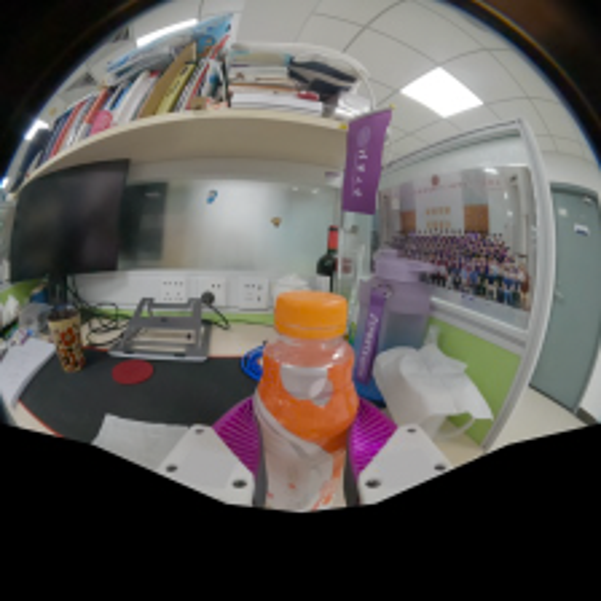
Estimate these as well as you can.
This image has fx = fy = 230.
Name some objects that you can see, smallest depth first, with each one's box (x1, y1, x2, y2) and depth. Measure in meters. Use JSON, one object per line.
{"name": "red round coaster", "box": [113, 360, 153, 384], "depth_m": 0.319}
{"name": "purple pennant flag", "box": [343, 110, 392, 215], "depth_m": 0.321}
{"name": "grey laptop stand", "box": [107, 298, 212, 362], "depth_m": 0.476}
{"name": "dark wine bottle", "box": [317, 225, 338, 292], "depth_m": 0.617}

